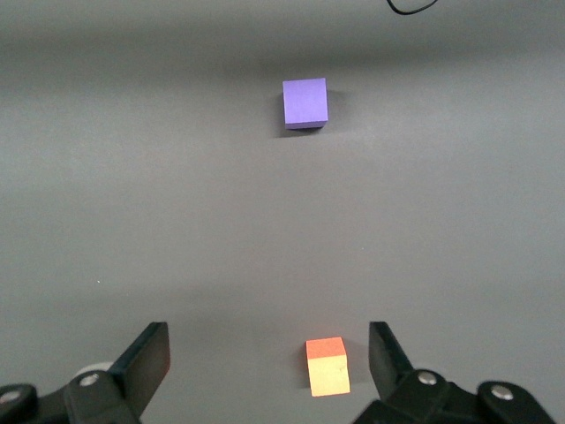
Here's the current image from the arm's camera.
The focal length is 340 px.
- viewer distance to the purple block at 305,102: 486 millimetres
- the orange block at 327,366 depth: 527 millimetres
- the spot at 47,246 distance to camera: 577 millimetres
- the spot at 433,125 observed depth: 544 millimetres
